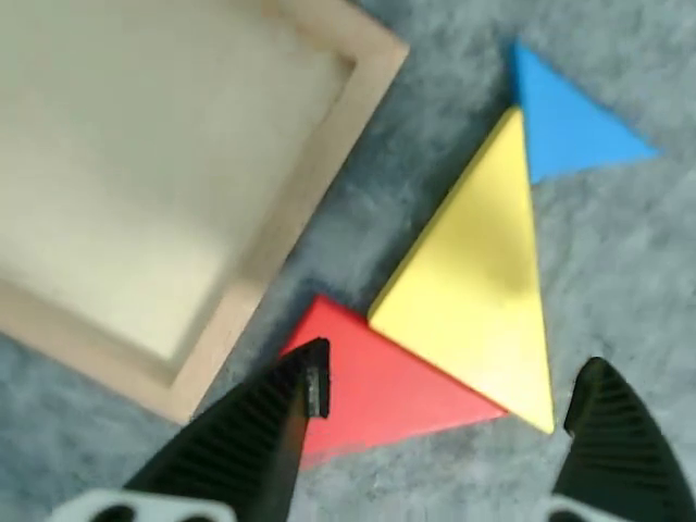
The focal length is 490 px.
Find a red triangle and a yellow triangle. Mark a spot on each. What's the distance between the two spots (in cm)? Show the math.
Red triangle: at (389, 397), depth ≈ 14.4 cm
Yellow triangle: at (460, 303), depth ≈ 13.7 cm
Difference across the image ≈ 3.4 cm
Depth difference = 14.4 - 13.7 = 0.7 cm
Total distance = sqrt(difference across the image^2 + depth difference^2) = sqrt(3.4^2 + 0.7^2) = 3.5 cm
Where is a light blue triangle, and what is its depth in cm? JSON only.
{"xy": [573, 135], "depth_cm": 12.6}
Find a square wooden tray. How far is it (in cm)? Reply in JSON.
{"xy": [114, 287], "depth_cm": 14.1}
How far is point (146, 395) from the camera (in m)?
0.142
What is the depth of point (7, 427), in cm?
15.2
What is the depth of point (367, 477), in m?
0.161
